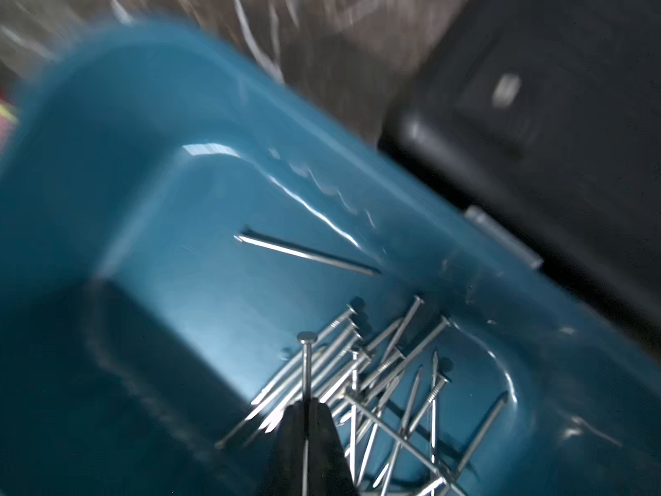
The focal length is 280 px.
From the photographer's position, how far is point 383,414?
14.1cm

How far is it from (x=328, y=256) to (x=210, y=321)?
0.236ft

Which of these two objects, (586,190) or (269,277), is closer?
(586,190)

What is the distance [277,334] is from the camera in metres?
0.14

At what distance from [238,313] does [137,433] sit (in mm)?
78

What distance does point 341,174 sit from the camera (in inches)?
3.70

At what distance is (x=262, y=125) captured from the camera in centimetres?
10.3

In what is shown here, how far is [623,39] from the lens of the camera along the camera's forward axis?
85 millimetres

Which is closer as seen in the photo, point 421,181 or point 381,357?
point 421,181

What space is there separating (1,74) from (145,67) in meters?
0.16

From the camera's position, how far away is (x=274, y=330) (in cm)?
14.4

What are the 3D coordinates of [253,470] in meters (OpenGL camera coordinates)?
(-0.018, -0.049, -0.063)

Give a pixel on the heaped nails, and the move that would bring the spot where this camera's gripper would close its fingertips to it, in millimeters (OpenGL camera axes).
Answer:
(373, 378), offset (30, -9, -47)

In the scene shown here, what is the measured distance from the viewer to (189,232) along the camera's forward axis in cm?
14.4

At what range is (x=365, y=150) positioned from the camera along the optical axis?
7.9 cm

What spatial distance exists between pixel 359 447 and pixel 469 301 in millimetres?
71

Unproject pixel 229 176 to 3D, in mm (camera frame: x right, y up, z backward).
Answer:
(-54, 35, -143)
